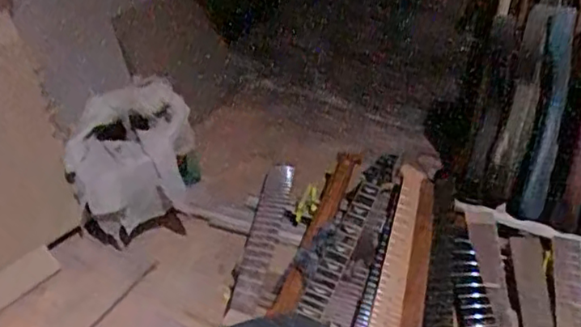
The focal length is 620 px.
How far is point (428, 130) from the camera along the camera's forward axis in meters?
1.62

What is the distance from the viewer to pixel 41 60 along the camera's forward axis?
1215mm

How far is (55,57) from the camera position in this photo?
1.23m

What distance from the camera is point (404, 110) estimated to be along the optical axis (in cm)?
165.6

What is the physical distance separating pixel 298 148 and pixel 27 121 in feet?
2.13

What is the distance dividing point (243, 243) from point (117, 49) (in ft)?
1.62

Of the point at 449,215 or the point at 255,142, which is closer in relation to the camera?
the point at 449,215

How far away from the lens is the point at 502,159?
1.44 m

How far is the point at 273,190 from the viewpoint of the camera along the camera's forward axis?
1.52 metres

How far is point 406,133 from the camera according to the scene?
67.13 inches

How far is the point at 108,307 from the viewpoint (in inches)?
50.36

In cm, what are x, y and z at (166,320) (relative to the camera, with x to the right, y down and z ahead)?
(-25.4, 32.2, 126.7)

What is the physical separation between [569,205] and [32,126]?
3.849ft

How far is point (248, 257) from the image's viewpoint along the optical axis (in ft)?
4.25

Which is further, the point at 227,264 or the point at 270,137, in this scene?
the point at 270,137

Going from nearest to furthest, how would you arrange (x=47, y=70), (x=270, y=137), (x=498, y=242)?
1. (x=47, y=70)
2. (x=498, y=242)
3. (x=270, y=137)

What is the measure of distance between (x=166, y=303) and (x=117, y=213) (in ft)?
0.70

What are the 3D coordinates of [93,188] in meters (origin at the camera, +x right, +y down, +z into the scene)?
(-0.396, 0.050, 1.243)

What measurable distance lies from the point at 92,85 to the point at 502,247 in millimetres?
930

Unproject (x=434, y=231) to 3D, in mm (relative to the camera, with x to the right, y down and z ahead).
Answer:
(306, 145, 1309)

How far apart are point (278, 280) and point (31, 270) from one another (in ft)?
1.67

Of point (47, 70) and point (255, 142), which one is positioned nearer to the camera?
point (47, 70)

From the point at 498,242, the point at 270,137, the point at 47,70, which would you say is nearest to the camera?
the point at 47,70
